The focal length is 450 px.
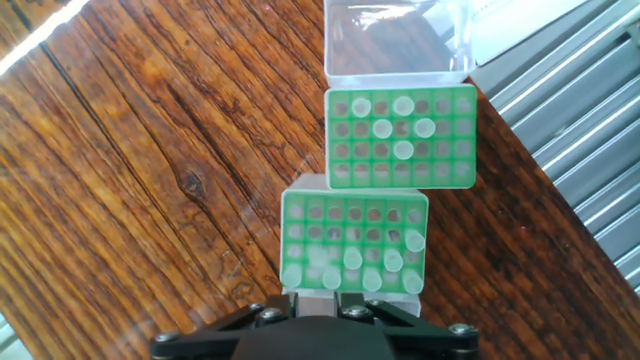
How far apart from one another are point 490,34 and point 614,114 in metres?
0.16

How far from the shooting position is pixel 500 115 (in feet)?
1.65

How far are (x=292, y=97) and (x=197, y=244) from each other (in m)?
0.20

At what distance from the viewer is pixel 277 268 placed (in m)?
0.53

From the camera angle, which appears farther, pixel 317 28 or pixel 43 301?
pixel 43 301

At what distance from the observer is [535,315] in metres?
0.53

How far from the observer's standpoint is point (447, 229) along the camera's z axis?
518 mm

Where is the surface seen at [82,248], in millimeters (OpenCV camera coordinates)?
(-285, 86, 537)

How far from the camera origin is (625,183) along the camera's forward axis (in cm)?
50.8

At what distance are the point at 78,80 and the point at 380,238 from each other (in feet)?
1.27

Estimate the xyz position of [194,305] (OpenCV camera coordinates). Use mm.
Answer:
(-153, 155, 540)

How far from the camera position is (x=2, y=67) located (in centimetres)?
51.7

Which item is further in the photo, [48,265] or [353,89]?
[48,265]

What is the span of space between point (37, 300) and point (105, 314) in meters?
0.08

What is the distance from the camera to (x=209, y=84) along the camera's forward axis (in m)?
0.51

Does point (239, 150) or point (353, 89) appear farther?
point (239, 150)

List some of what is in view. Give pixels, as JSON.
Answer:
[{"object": "clear open lid", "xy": [397, 40]}]

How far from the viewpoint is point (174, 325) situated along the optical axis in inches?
21.42
